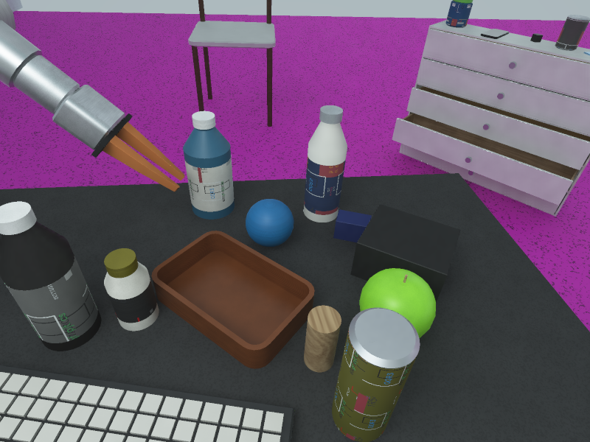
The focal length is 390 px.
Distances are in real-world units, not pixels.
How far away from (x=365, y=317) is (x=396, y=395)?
0.225ft

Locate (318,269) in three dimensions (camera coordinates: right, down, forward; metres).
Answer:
(0.032, 0.065, 0.524)

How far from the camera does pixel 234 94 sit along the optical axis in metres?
2.61

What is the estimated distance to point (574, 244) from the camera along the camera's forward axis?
5.146 ft

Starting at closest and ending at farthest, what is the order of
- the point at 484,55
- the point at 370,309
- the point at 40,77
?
the point at 370,309 → the point at 40,77 → the point at 484,55

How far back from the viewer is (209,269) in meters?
0.51

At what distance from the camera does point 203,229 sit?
57.6 cm

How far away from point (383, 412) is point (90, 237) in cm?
45.0

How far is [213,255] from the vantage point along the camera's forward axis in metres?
0.53

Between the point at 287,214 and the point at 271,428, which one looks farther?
the point at 287,214

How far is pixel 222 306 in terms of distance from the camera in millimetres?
466

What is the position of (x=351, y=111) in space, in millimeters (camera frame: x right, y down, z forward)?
(357, -693, 2479)

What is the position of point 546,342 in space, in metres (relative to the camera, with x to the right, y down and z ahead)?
(0.288, 0.140, 0.449)

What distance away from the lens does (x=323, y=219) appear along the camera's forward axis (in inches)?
23.47

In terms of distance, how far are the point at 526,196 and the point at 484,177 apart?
0.20 m

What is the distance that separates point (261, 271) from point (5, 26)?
1.270 ft

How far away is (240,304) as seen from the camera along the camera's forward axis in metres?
0.47

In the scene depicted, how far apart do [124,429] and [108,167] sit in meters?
1.74

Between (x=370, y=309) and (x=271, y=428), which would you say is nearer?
(x=370, y=309)

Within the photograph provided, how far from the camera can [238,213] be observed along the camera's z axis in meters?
0.61

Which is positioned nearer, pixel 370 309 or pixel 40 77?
pixel 370 309

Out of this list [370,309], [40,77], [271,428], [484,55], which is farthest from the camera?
[484,55]

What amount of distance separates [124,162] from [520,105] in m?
1.64
